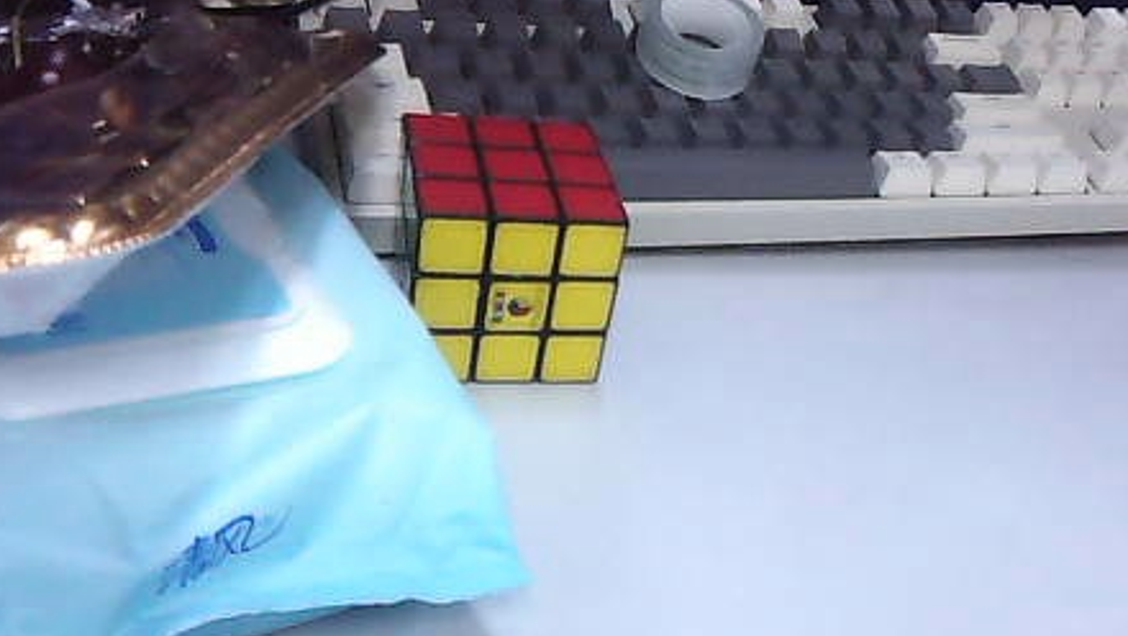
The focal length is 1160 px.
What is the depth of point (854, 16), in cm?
49.1
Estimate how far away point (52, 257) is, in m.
0.173
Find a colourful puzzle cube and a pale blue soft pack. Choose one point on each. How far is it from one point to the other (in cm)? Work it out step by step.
Colourful puzzle cube: pixel (519, 211), depth ≈ 29.9 cm
Pale blue soft pack: pixel (62, 552), depth ≈ 21.3 cm
Gap in the image plane ≈ 9.9 cm
Depth gap = 29.9 - 21.3 = 8.6 cm
Distance = √(gap in the image plane² + depth gap²) = √(9.9² + 8.6²) = 13.1 cm
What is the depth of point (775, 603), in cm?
29.3
